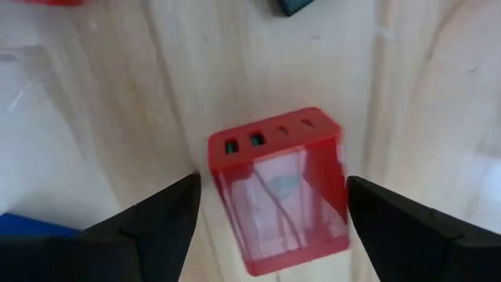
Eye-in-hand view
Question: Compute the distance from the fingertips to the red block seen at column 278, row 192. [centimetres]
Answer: 2.4 cm

